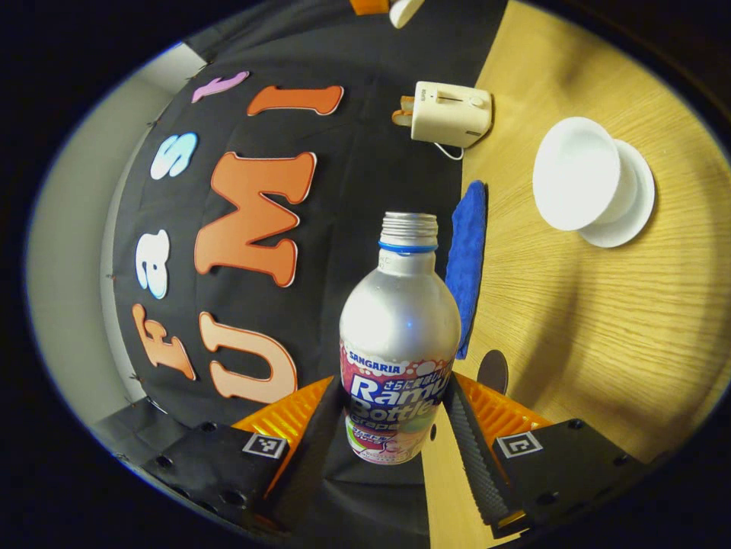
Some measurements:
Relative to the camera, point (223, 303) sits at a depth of 0.544 m.
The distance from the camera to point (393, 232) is 0.101 m.
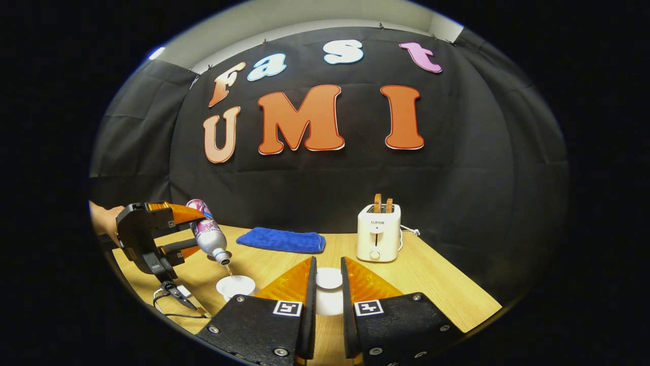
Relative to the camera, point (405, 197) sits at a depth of 0.601 m.
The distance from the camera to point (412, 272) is 0.332 m.
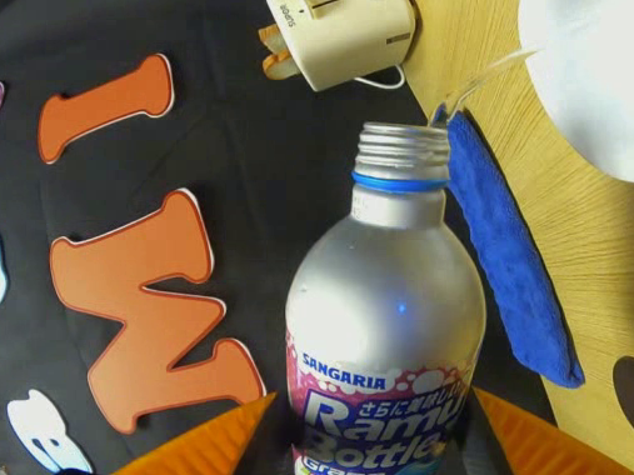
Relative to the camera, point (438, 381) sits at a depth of 0.098 m.
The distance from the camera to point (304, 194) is 0.574 m.
